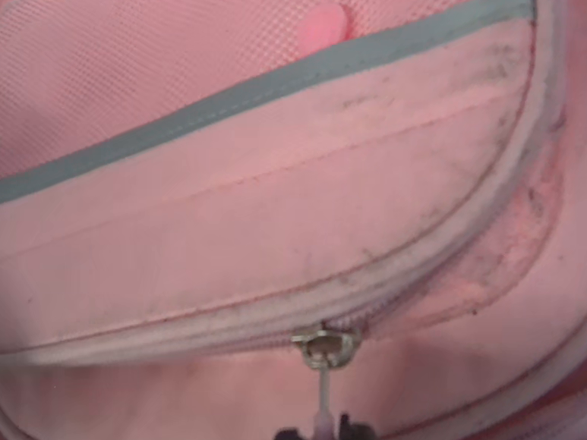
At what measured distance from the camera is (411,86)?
0.10m

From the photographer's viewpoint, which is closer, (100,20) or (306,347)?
(306,347)

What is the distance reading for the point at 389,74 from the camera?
0.10 metres

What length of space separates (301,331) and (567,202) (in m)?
0.06

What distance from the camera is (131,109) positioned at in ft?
0.48

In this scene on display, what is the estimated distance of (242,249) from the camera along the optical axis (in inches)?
4.49

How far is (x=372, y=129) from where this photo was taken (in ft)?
0.35

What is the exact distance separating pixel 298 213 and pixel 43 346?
7.8 centimetres

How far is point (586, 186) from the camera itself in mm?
106

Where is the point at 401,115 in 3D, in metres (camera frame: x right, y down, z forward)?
(0.022, -0.021, 0.105)

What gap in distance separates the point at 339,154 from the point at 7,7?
16.2 cm

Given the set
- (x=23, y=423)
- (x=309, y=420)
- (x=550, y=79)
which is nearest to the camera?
(x=550, y=79)

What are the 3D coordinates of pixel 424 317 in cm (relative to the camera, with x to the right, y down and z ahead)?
(2.9, 1.9, 11.5)

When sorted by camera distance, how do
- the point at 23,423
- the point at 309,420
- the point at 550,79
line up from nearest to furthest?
the point at 550,79 → the point at 309,420 → the point at 23,423

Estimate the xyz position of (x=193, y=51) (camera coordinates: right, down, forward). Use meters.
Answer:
(-0.028, -0.044, 0.140)

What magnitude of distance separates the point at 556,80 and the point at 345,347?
0.07m

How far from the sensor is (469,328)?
0.380ft

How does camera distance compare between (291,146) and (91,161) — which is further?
(91,161)

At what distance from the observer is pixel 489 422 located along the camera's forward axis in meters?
0.12

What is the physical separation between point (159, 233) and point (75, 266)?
0.03 meters

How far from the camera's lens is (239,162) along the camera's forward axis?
0.12 m

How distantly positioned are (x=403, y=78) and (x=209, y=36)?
0.200ft
